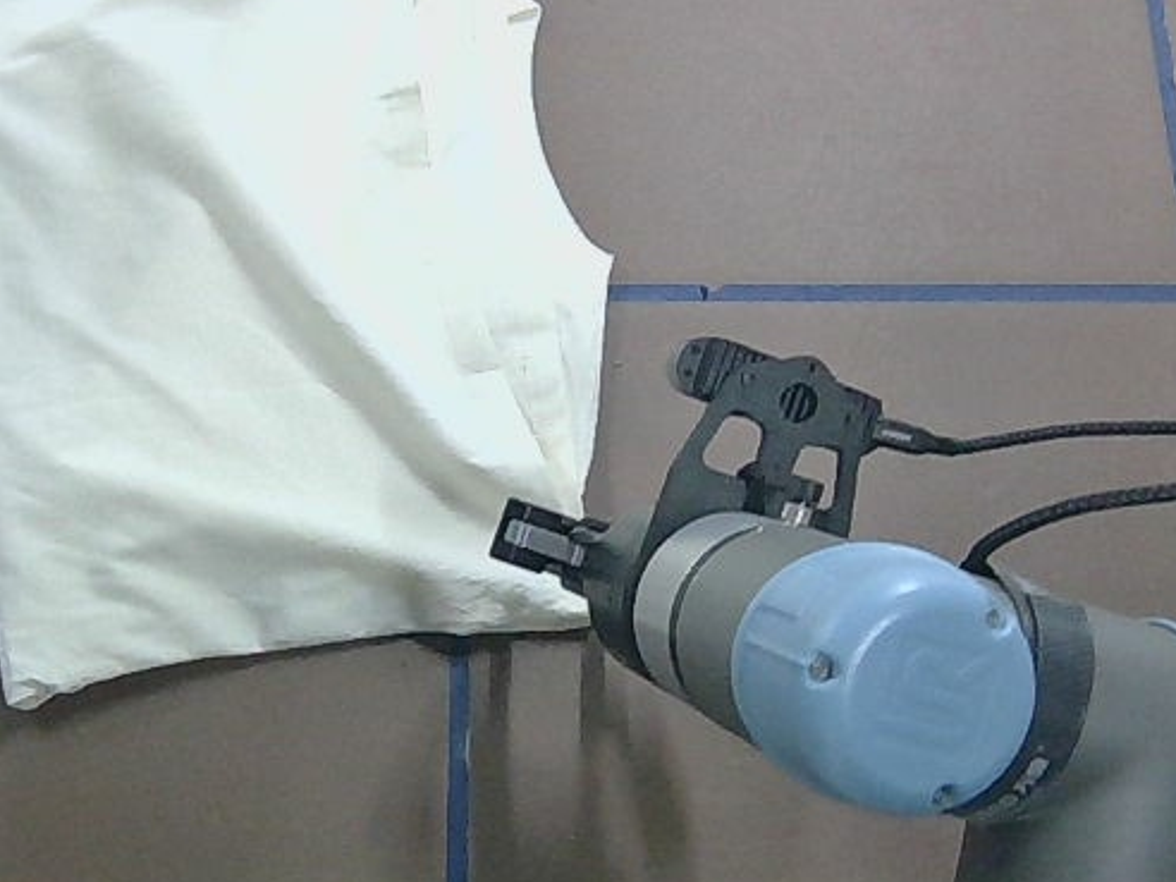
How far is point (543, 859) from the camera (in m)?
0.79
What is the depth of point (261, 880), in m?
0.79
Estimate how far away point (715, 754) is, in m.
0.81
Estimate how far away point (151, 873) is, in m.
0.79
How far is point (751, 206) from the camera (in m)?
0.92
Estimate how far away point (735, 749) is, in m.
0.81
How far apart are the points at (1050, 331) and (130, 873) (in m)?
0.55
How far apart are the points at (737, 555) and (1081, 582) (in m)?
0.36
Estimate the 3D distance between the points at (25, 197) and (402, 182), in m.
0.20
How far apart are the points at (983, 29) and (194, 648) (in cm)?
57.0
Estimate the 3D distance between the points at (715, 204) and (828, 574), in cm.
46.9
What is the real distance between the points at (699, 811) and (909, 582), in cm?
35.1
